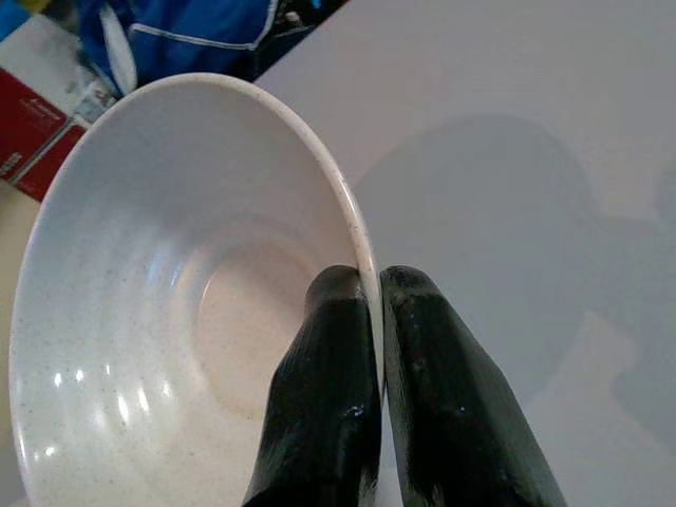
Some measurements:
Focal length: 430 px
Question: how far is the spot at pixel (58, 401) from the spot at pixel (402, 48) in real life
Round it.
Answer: 13 inches.

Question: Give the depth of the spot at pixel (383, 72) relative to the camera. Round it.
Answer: 14 inches.

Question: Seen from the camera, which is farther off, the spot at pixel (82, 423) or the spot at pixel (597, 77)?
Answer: The spot at pixel (597, 77).

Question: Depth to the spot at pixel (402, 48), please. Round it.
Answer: 14 inches.

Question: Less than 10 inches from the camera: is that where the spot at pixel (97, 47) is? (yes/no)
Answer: No.

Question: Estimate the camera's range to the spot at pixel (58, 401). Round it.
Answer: 7 inches.

